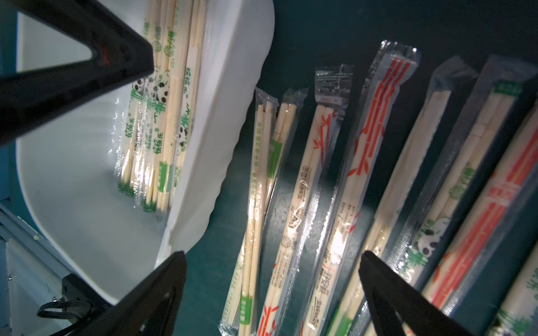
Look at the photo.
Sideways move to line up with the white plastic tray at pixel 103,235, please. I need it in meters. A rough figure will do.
left by 0.15 m
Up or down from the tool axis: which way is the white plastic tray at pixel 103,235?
down
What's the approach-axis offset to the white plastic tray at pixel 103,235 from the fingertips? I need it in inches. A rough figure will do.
around 2 in
